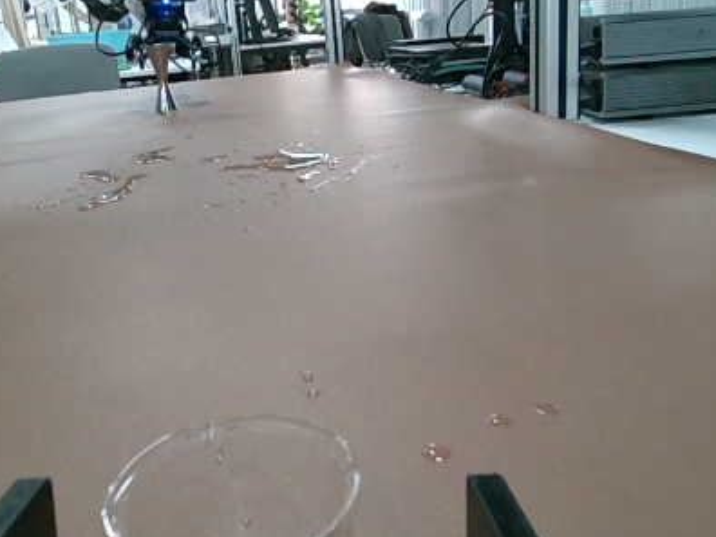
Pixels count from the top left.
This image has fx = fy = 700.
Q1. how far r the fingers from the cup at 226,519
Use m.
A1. The cup at 226,519 is 0.061 metres away.

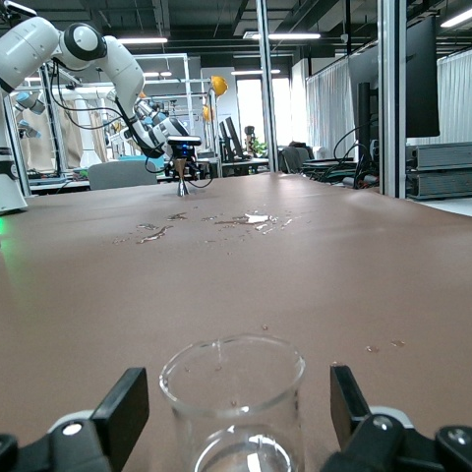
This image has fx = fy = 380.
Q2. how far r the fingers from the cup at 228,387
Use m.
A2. The cup at 228,387 is 0.051 metres away.

